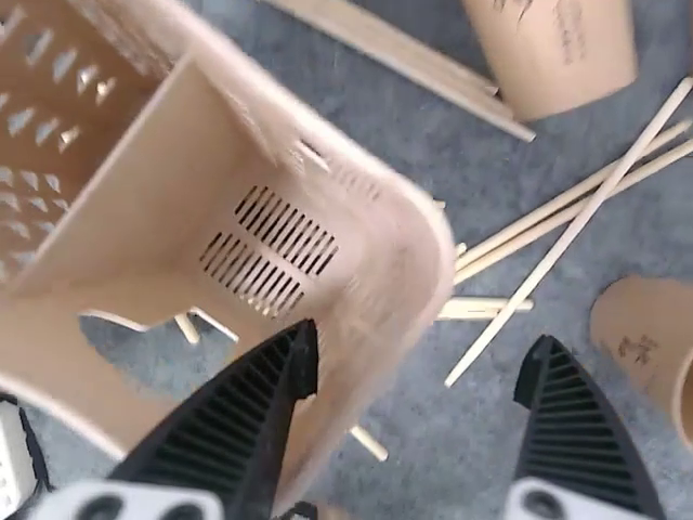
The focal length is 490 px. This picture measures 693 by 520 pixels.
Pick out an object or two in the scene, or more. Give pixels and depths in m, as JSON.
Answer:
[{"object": "paper cup", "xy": [551, 48], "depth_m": 0.196}]

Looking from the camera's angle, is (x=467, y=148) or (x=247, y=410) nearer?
(x=247, y=410)

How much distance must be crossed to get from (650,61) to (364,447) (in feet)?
0.835

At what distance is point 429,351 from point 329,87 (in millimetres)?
150

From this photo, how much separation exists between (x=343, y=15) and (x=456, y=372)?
196mm

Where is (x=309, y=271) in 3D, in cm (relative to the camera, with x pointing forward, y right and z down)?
(26.0, -2.6, 0.6)

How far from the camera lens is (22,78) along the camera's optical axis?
173mm

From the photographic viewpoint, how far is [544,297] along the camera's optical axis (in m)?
0.264

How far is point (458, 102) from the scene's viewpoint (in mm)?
251

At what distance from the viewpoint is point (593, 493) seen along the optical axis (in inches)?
3.08

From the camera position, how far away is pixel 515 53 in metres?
0.203

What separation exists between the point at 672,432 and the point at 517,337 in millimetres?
107

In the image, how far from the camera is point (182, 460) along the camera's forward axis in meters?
0.083

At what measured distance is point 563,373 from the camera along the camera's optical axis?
4.22 inches

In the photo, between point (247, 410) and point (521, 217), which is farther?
point (521, 217)

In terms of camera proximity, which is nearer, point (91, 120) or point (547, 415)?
point (547, 415)

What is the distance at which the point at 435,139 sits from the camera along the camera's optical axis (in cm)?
25.3

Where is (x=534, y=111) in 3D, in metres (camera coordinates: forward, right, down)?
(0.216, 0.078, -0.066)
